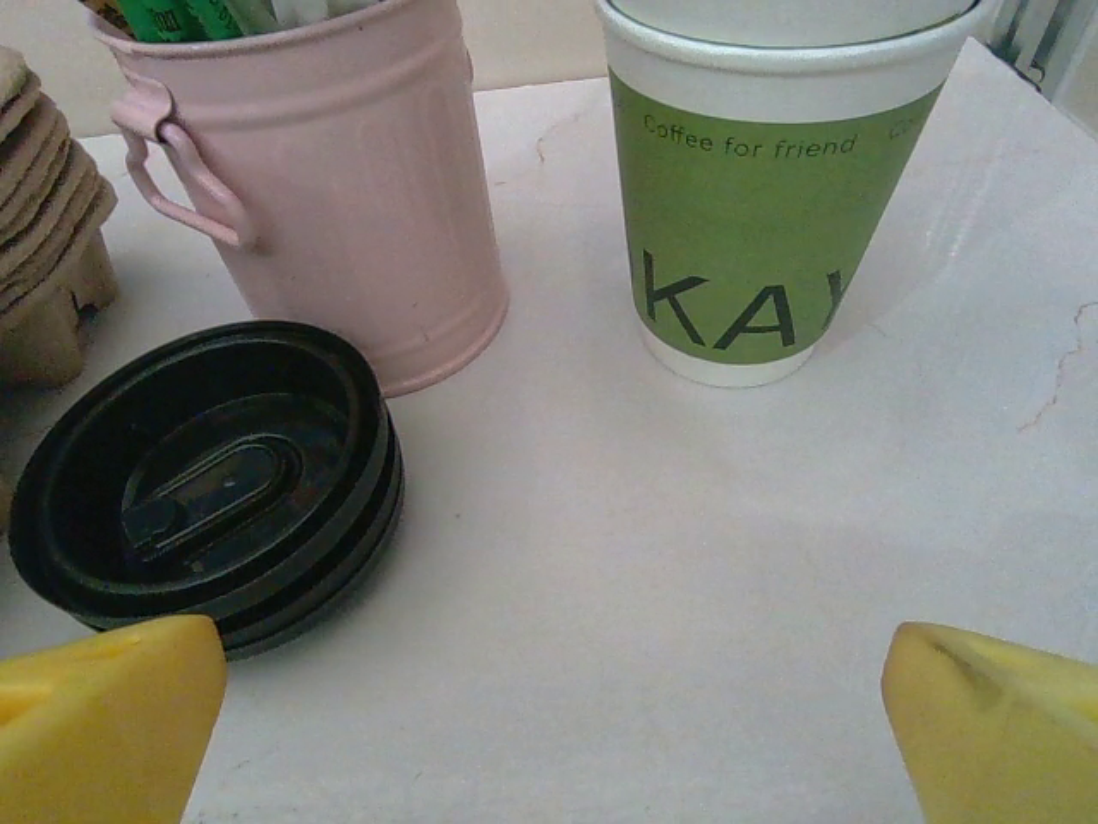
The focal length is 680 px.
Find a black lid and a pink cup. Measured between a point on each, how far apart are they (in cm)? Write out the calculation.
Black lid: pixel (223, 481), depth ~ 18.0 cm
Pink cup: pixel (321, 145), depth ~ 16.2 cm
Gap in the image plane ~ 8.9 cm
Depth gap = 18.0 - 16.2 = 1.8 cm
Total distance = sqrt(gap in the image plane**2 + depth gap**2) = sqrt(8.9**2 + 1.8**2) = 9.1 cm
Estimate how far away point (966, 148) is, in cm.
29.8
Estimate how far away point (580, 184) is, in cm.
30.5
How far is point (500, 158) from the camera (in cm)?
32.6
